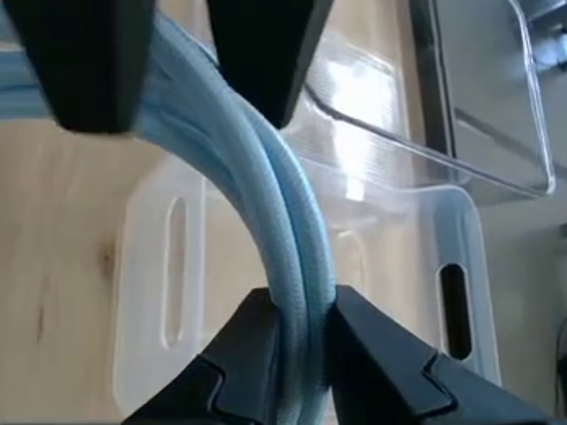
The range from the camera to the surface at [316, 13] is 99 mm.
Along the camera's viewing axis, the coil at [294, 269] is 97 mm out.
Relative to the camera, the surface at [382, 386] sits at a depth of 74 mm.
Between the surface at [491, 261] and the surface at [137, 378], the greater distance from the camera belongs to the surface at [491, 261].
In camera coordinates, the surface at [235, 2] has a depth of 103 mm.
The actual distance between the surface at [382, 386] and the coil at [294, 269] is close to 29 mm.
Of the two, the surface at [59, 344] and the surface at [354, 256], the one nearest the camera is the surface at [59, 344].
